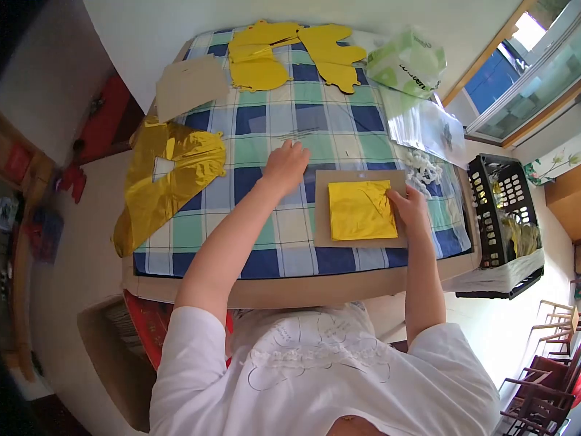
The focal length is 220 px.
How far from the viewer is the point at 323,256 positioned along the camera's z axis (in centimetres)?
42.3

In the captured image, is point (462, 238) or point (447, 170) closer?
point (462, 238)

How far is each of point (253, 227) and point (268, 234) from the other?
8.5 centimetres

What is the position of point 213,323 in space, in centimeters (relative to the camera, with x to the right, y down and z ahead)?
(-9.8, 12.9, 24.3)

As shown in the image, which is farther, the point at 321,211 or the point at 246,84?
the point at 246,84

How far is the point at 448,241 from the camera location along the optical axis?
1.457 ft

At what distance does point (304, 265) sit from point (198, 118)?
0.443 metres

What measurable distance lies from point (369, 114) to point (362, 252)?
0.358 meters

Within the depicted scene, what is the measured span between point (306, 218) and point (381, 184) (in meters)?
0.173

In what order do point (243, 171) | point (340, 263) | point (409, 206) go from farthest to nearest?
point (243, 171), point (340, 263), point (409, 206)

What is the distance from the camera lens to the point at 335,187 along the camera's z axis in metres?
0.442

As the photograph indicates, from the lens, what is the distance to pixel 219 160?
1.515ft

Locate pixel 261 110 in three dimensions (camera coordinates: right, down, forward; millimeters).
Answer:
(-76, -262, 500)

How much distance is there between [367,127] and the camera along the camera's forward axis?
50.0 cm

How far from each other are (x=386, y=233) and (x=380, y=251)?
0.043 meters

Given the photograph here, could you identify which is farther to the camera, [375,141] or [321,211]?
[375,141]

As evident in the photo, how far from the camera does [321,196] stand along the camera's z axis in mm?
455

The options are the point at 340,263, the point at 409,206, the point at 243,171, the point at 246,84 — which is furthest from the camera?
the point at 246,84

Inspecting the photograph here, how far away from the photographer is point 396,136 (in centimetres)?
48.4

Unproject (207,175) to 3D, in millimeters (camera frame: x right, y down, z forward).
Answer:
(-180, -90, 454)

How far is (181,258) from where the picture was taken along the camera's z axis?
41.3cm

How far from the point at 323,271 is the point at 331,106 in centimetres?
40.7

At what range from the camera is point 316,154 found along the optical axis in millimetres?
478
